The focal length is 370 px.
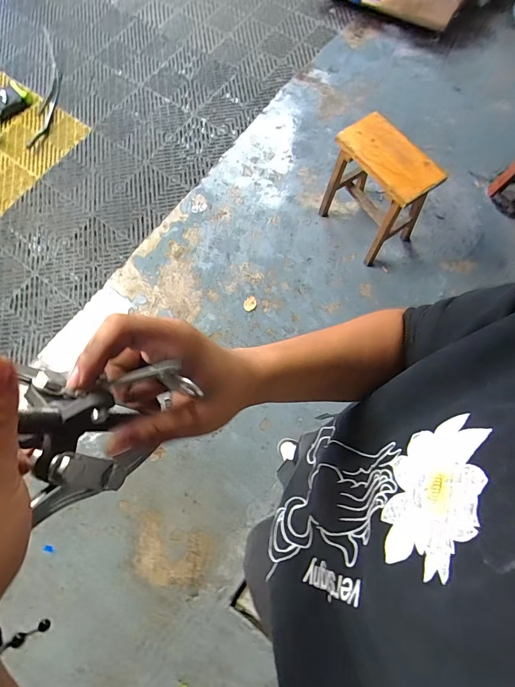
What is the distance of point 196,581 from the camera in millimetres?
1381

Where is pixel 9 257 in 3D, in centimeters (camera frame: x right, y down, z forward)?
(-129.3, -44.9, 193.8)

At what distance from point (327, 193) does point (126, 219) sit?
1066mm

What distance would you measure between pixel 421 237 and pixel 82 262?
1.709 metres

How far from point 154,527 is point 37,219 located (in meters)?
1.693

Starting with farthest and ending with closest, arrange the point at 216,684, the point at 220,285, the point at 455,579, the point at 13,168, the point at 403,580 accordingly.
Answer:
the point at 13,168, the point at 220,285, the point at 216,684, the point at 403,580, the point at 455,579

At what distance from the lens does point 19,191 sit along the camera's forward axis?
2086 mm

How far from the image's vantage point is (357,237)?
1876mm

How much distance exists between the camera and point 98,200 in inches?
80.28

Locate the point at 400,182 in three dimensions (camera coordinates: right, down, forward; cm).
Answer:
(52.9, -59.2, 137.2)

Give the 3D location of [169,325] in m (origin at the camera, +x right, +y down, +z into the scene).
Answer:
(-0.058, -0.012, 0.246)

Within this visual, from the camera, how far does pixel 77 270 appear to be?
6.164ft

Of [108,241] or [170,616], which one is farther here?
[108,241]

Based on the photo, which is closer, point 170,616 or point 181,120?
point 170,616

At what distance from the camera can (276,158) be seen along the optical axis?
6.871ft

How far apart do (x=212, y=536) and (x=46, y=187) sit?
6.628 feet

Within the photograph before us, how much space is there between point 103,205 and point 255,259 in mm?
916

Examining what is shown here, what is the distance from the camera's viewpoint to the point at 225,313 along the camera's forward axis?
1.733m

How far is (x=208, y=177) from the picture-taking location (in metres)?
2.052

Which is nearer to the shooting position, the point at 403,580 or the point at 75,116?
the point at 403,580

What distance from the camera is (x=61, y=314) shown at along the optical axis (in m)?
1.812

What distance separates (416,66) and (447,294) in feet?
4.759

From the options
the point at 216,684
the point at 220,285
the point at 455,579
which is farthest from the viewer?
the point at 220,285
